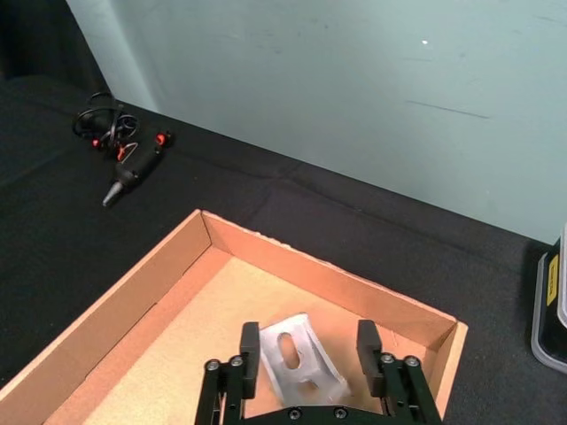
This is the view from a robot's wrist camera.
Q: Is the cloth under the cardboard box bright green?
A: No, the cloth under the box is black.
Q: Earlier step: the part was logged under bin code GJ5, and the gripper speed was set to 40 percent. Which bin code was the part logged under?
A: The part was logged under bin code GJ5.
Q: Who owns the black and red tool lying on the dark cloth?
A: The photo can't show who owns that tool.
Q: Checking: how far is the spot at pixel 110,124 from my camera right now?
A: about 38.8 cm
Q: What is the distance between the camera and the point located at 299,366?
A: about 20.3 cm
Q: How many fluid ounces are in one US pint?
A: 16 fluid ounces
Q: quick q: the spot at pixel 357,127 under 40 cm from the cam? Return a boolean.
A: false
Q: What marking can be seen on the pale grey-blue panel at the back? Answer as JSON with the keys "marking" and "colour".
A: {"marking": "thin scratch-like line", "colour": "dark"}
